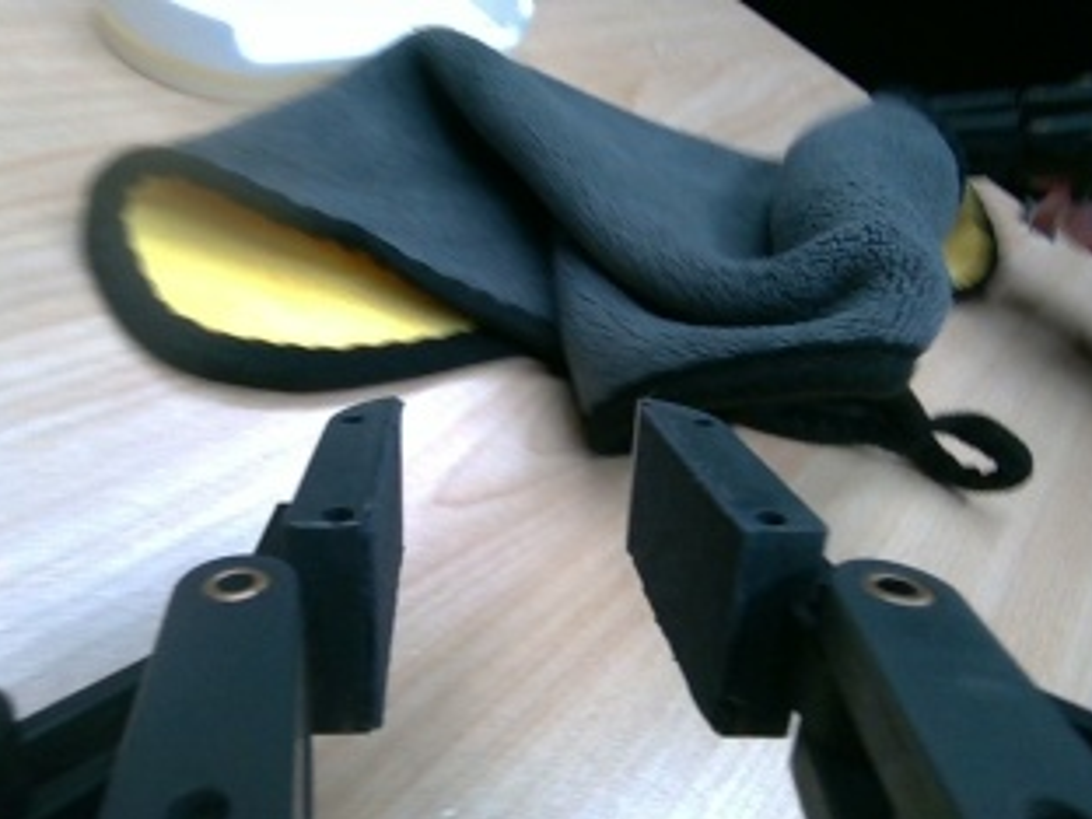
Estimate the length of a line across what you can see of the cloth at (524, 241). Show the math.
Real span ≈ 20.1 cm
Opposite edges: (104, 175), (948, 308)
Span in pixels = √((948 - 104)² + (308 - 175)²) = 854 px
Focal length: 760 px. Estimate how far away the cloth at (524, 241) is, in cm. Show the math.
Depth = focal length × real span / span in pixels = 760 × 20.1 / 854 = 17.9 cm
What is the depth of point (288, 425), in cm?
16.2
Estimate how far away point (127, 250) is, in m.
0.171
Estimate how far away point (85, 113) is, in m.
0.202
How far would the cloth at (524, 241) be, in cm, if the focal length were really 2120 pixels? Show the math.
Depth = focal length × real span / span in pixels = 2120 × 20.1 / 854 = 49.9 cm
